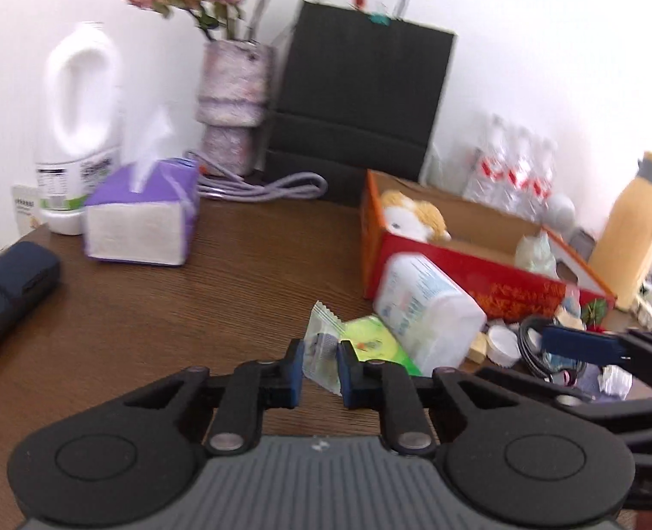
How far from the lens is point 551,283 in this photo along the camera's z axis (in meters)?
0.273

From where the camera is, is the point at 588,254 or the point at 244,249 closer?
the point at 244,249

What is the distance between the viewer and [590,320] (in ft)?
0.958

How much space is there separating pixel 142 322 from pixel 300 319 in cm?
12.7

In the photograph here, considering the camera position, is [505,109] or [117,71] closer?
[117,71]

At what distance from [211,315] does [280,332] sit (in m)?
0.056

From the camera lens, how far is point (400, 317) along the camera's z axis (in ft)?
0.783

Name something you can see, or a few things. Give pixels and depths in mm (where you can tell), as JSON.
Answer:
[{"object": "small clear sachet", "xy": [321, 350]}, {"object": "red cardboard box", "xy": [473, 277], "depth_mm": 280}]

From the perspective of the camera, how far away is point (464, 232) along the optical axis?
49.0 centimetres

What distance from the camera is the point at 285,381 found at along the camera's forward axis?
92mm

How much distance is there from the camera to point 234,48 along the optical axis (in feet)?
1.332

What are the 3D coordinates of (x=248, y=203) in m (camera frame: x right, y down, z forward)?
(-0.111, -0.088, 0.444)

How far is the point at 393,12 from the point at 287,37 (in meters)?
0.201

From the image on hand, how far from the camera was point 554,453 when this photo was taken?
4.5 centimetres

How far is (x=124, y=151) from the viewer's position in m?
0.603

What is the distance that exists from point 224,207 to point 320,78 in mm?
248

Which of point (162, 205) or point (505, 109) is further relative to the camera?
point (505, 109)

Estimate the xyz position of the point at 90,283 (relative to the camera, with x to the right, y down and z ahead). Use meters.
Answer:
(-0.210, 0.016, 0.230)
